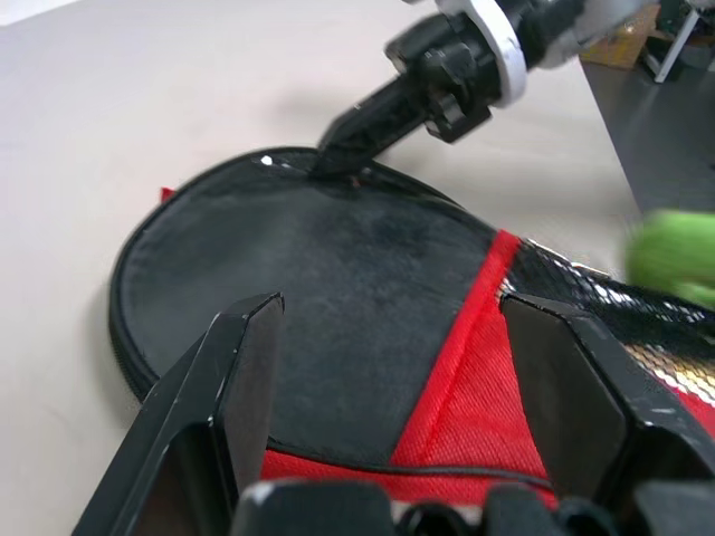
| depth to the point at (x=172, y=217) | 0.226 metres |
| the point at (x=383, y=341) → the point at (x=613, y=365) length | 0.129 metres |
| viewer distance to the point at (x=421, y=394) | 0.174 metres |
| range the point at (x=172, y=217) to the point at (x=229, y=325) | 0.170 metres |
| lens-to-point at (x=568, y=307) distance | 0.087 metres |
